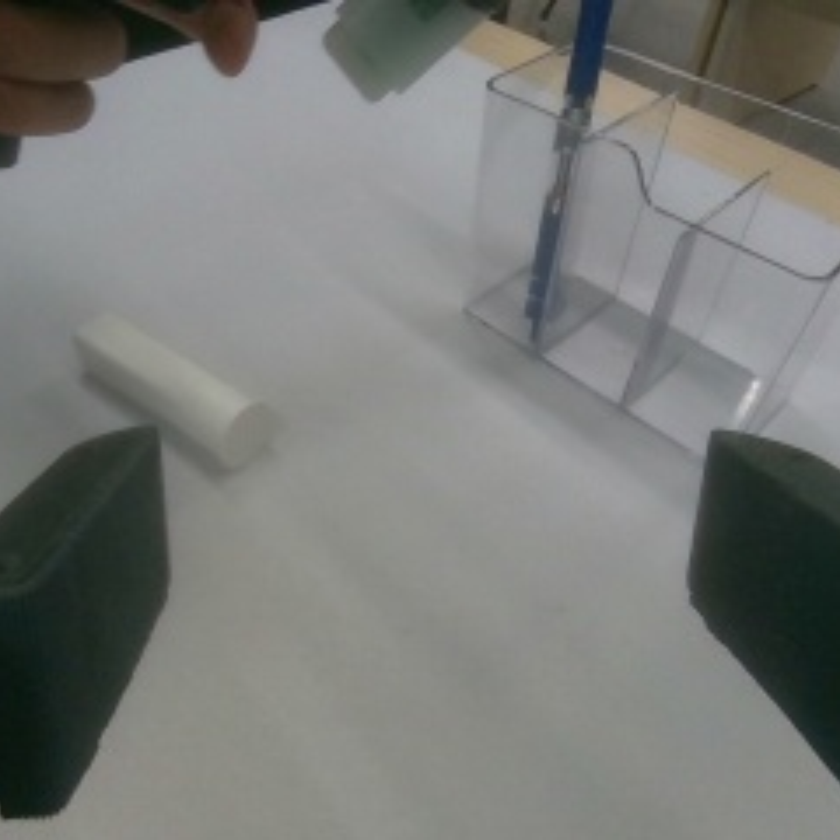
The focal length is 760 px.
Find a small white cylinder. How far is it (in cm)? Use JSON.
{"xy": [131, 362], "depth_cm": 28.7}
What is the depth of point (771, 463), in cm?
8.6
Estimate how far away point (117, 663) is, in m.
0.080
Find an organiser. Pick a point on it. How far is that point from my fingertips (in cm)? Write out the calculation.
Where the fingertips would meet: at (419, 465), depth ≈ 11.2 cm
Organiser: at (733, 201), depth ≈ 25.7 cm
Forward = object depth - fingertip depth = 25.7 - 11.2 = 14.5 cm
Right of the fingertips ≈ 11.8 cm
Down from the fingertips ≈ -8.1 cm
Distance = sqrt(forward^2 + right^2 + down^2) = sqrt(14.5^2 + 11.8^2 + (-8.1)^2) = 20.4 cm
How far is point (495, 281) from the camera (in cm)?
31.1
